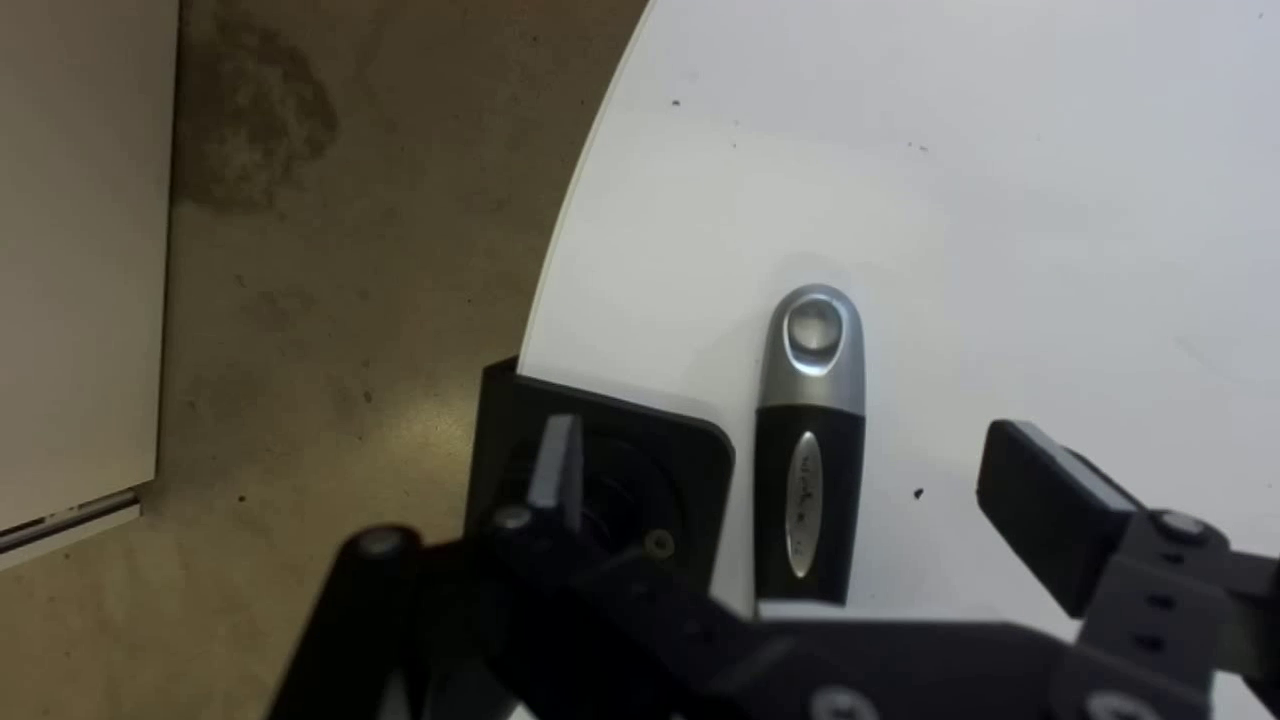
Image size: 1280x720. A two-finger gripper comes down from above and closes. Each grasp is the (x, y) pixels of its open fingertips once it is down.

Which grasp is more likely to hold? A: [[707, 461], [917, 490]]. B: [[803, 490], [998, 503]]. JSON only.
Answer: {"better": "A", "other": "finger_hits_object"}

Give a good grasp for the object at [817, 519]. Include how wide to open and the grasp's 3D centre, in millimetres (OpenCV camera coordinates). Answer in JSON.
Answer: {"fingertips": [[721, 441], [905, 451]], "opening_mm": 51, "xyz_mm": [49, 24, 207]}

